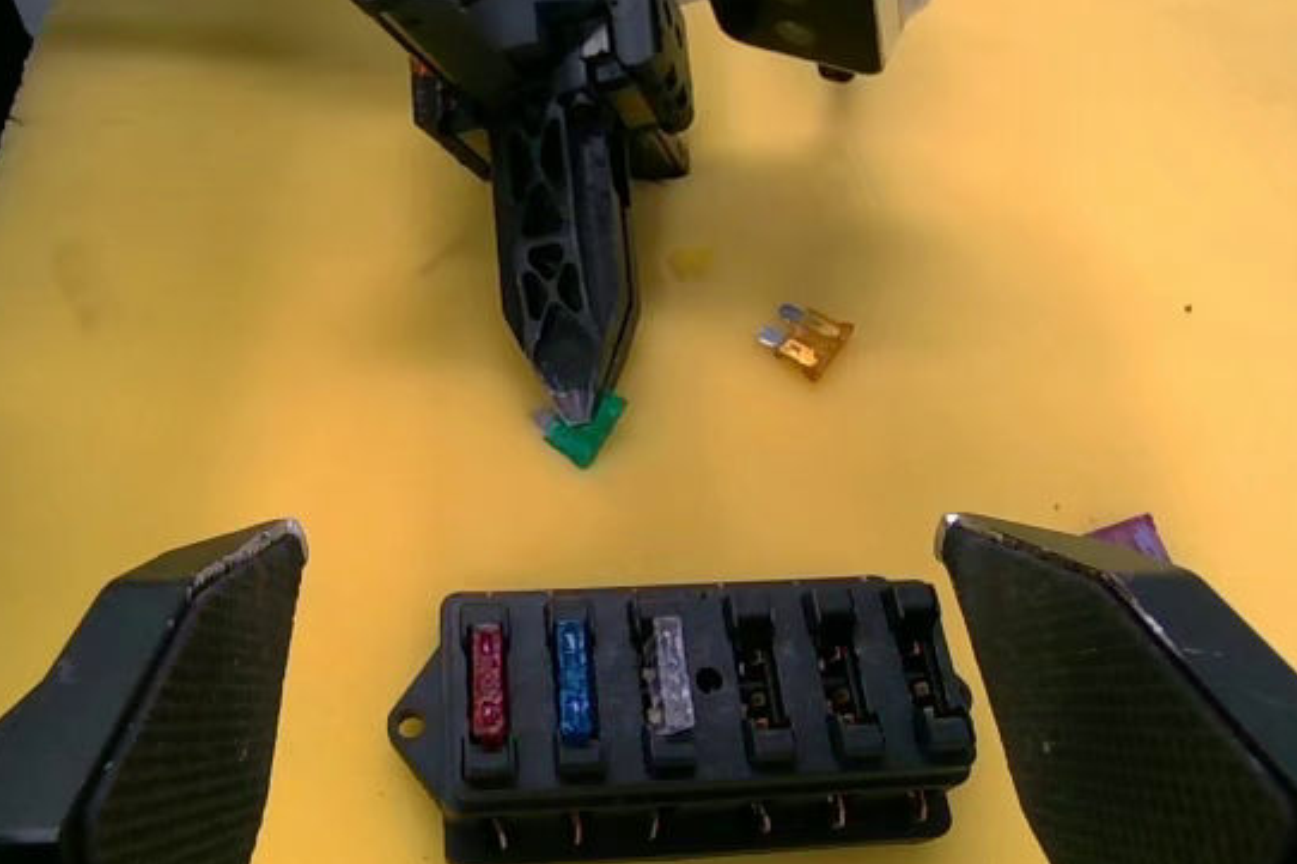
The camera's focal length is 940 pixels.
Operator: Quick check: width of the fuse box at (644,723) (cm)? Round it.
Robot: 5
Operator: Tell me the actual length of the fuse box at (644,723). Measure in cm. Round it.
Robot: 10
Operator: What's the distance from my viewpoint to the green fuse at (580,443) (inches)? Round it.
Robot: 8
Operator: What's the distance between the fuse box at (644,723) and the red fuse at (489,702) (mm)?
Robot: 27
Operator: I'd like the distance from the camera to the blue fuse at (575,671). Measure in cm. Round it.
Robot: 16
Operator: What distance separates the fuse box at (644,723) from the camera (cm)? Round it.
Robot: 16
